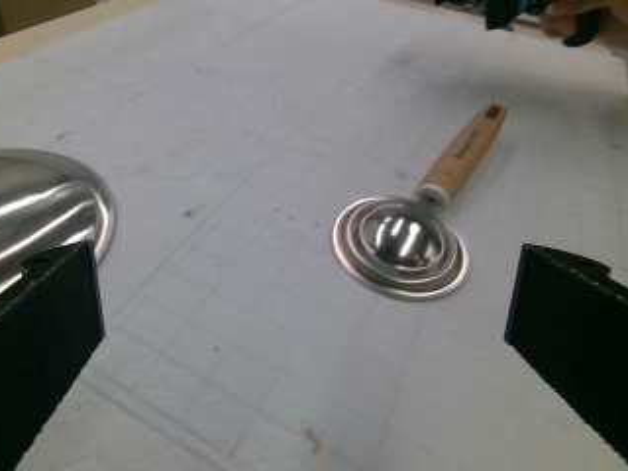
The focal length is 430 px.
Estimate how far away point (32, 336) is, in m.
0.068
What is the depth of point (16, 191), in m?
0.237
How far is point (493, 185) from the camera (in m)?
0.292
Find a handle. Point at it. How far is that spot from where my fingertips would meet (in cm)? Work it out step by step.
Where the fingertips would meet: pixel (297, 263), depth: about 11.4 cm
Handle: pixel (452, 169), depth: about 26.7 cm
Forward = object depth - fingertip depth = 26.7 - 11.4 = 15.3 cm
Right of the fingertips: about 11.0 cm
Down from the fingertips: about -4.9 cm
Total distance = sqrt(forward^2 + right^2 + down^2) = sqrt(15.3^2 + 11.0^2 + (-4.9)^2) = 19.5 cm
